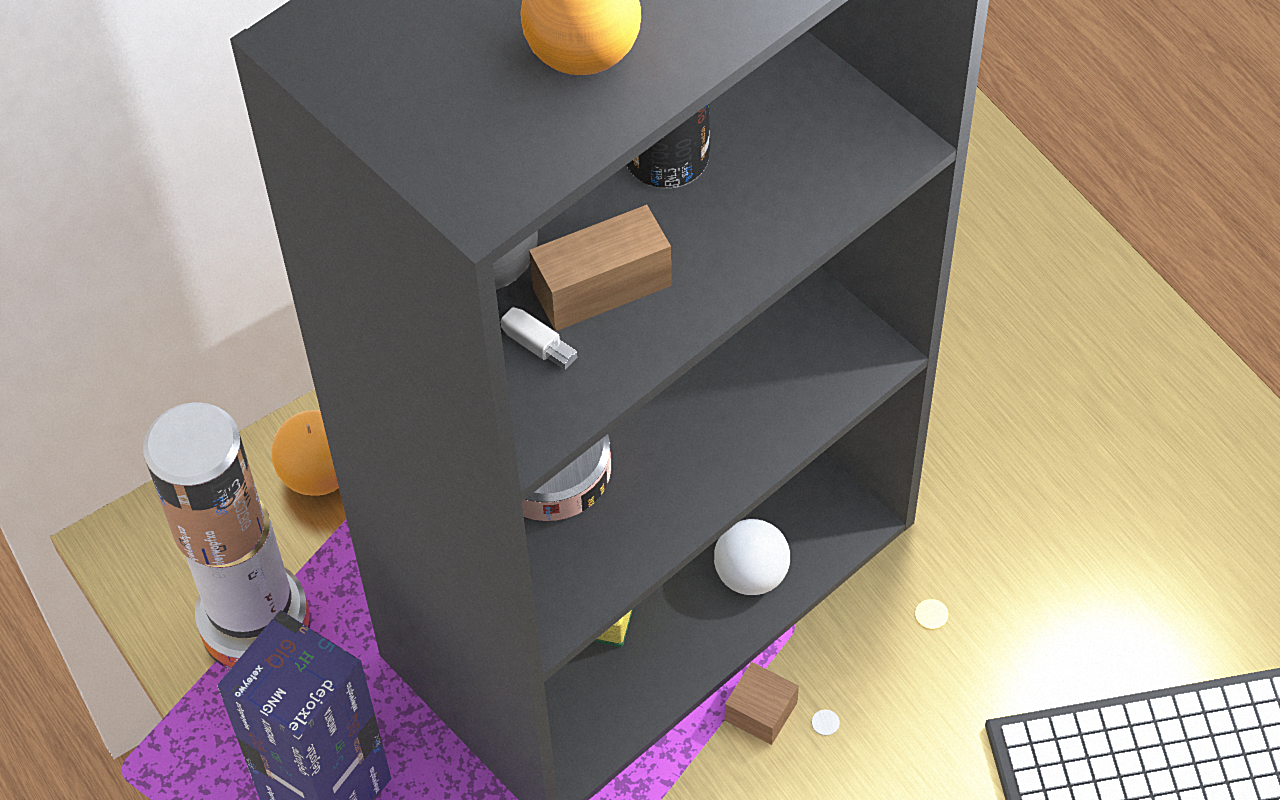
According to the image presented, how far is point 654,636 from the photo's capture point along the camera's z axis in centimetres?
194.1

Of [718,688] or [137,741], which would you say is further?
[137,741]

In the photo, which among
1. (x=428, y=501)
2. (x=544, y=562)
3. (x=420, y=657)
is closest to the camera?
(x=428, y=501)

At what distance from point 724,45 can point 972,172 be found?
0.893 m

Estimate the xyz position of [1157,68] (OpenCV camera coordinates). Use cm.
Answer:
(67.4, -43.1, 330.1)

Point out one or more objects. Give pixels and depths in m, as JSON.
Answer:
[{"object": "block", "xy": [601, 267], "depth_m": 1.492}, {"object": "box", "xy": [304, 717], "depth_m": 1.703}]

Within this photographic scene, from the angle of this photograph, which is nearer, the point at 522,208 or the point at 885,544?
the point at 522,208

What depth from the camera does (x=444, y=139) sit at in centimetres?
129.5

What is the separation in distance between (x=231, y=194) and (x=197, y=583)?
0.463 meters

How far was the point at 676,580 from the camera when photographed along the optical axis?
1.967m

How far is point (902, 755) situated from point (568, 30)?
804mm

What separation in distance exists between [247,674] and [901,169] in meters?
0.560

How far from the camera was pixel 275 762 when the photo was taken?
177.8 cm

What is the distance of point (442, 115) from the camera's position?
1.303 meters

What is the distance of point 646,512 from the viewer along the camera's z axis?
5.659 ft

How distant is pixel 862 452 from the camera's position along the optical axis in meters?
1.969

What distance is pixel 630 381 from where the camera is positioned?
4.915 ft

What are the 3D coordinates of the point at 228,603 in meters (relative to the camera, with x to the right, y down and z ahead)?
(-0.303, 0.150, 1.867)
